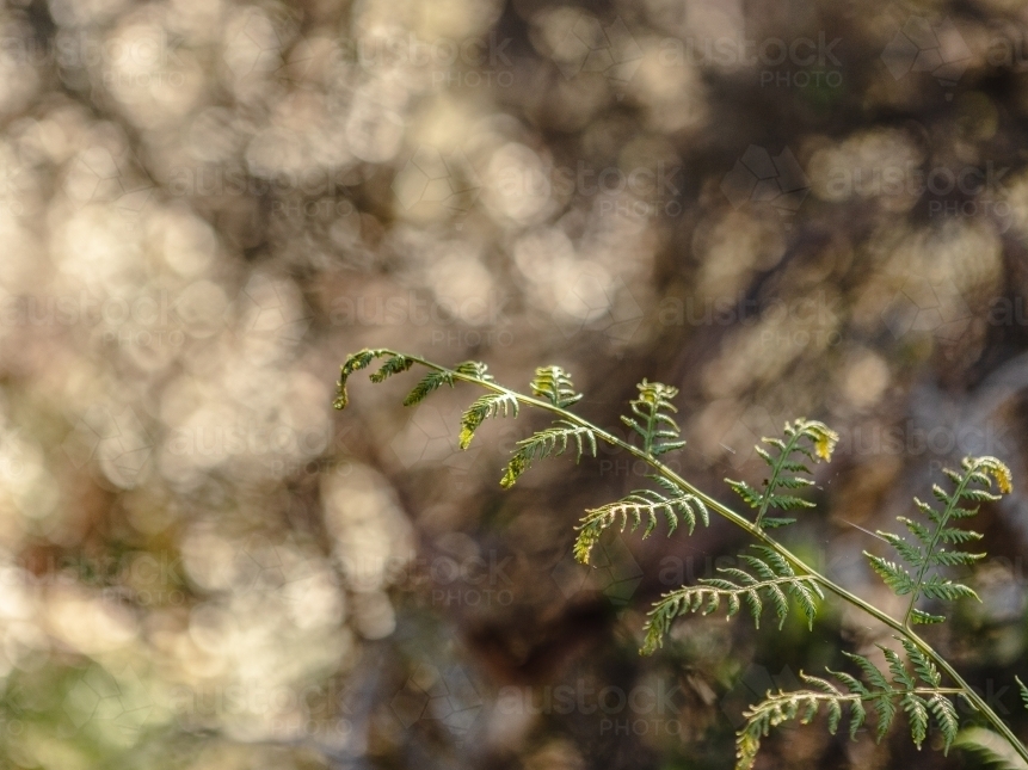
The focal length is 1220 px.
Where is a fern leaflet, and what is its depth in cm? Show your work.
Position in the image: (739, 591)
Edge pixels: (648, 620), (816, 577)
Apparent span = sqrt((816 - 648)^2 + (620 - 577)^2) = 173 px
True span ≈ 5.9 cm
Distance from the camera = focal length * true span / apparent span = 1220 * 5.9 / 173 = 41.6 cm
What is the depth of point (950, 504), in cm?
42.8
